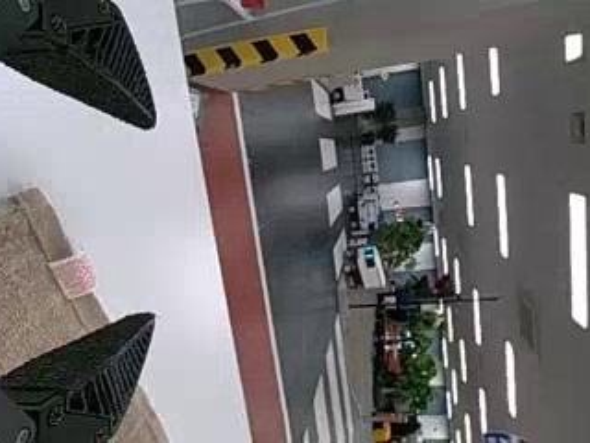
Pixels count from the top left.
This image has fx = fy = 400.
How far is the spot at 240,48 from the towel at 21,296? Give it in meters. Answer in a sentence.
I'd say 1.91 meters.
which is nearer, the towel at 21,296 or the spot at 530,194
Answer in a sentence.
The towel at 21,296 is in front.
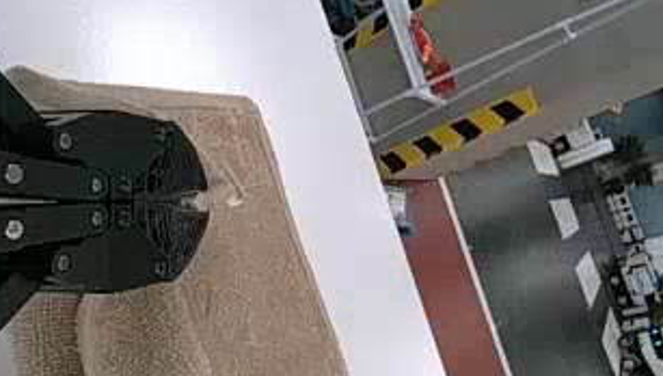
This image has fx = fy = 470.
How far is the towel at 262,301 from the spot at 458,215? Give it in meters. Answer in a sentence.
I'd say 2.99 meters.
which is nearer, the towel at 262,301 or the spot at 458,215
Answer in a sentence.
The towel at 262,301 is in front.
